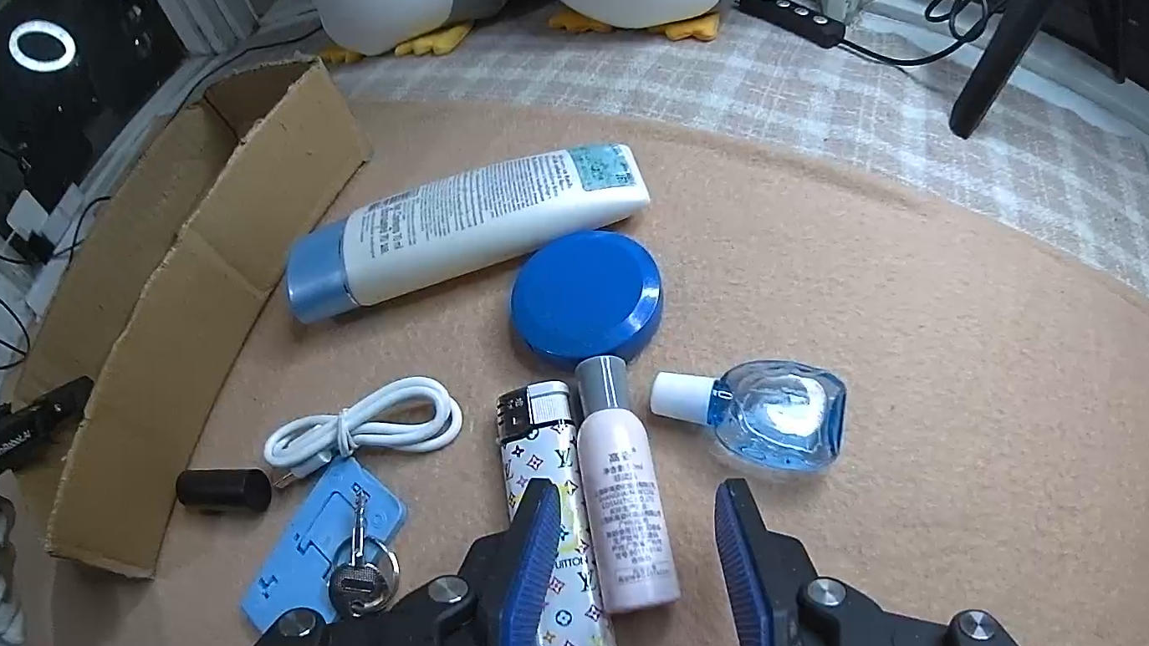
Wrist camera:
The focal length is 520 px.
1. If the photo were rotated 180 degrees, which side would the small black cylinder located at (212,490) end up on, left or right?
Right
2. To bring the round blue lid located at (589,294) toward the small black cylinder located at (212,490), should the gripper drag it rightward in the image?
No
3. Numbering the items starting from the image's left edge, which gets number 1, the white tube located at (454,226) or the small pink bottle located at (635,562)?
The white tube
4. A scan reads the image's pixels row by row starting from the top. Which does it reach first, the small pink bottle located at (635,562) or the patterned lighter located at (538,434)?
The patterned lighter
